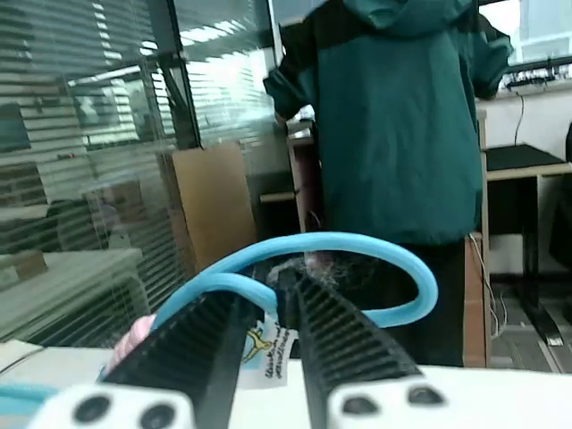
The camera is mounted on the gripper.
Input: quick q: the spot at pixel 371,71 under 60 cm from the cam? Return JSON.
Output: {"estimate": false}
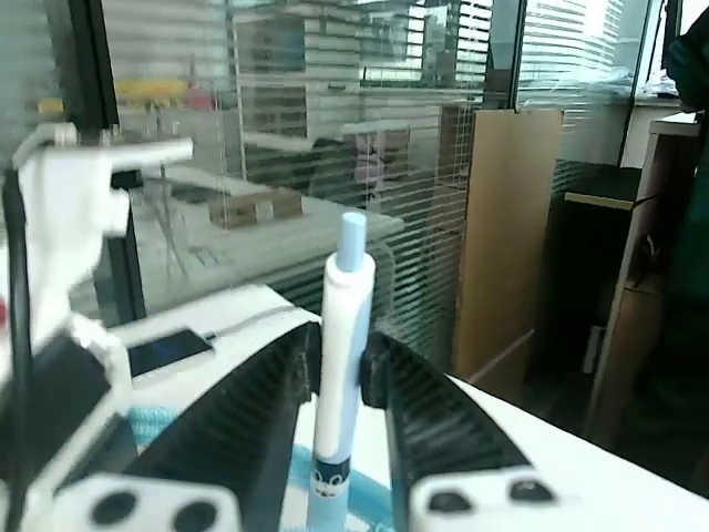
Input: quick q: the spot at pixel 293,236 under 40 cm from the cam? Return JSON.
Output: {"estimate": false}
